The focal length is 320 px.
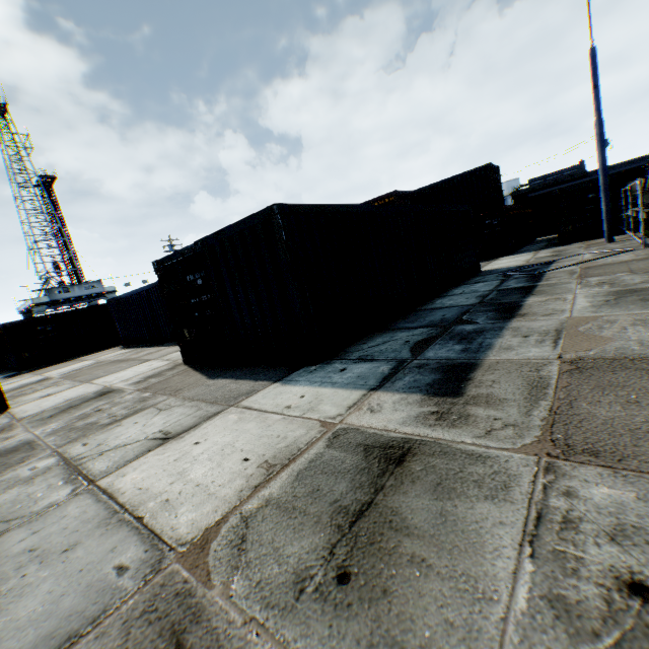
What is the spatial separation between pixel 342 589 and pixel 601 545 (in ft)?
4.52

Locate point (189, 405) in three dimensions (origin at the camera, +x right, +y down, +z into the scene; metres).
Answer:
(-2.33, 1.39, 5.58)

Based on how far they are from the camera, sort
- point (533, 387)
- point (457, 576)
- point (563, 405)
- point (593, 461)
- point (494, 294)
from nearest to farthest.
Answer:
point (457, 576) < point (593, 461) < point (563, 405) < point (533, 387) < point (494, 294)

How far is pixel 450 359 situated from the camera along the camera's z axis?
15.8 ft

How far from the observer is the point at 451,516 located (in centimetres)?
207

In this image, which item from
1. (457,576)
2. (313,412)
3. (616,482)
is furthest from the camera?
(313,412)

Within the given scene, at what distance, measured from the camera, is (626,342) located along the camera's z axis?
3.98 metres

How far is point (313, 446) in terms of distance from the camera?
329cm

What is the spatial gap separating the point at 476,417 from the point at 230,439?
274 cm

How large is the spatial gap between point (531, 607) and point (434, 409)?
6.69ft

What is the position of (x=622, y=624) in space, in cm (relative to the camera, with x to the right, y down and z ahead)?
(124, 125, 135)

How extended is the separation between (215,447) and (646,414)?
409 centimetres

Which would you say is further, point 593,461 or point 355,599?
point 593,461

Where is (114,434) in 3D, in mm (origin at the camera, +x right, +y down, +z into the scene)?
(-3250, 1699, 5012)

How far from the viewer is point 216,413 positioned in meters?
4.88

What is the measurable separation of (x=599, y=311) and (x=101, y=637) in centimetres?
706

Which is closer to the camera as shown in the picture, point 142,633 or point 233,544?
point 142,633

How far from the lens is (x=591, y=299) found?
6.16m

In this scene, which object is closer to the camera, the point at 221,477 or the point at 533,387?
the point at 221,477

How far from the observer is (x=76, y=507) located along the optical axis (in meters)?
3.21

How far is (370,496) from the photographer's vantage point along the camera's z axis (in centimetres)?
241

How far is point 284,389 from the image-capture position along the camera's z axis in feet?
17.1

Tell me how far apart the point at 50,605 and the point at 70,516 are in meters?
1.14
